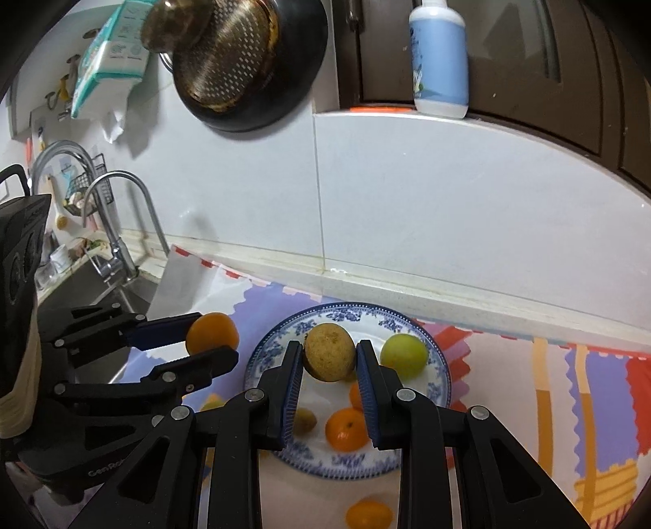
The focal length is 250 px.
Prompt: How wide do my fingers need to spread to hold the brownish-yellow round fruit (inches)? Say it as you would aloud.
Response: One inch

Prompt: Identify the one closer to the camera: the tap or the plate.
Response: The plate

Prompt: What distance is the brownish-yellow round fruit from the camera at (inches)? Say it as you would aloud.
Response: Four inches

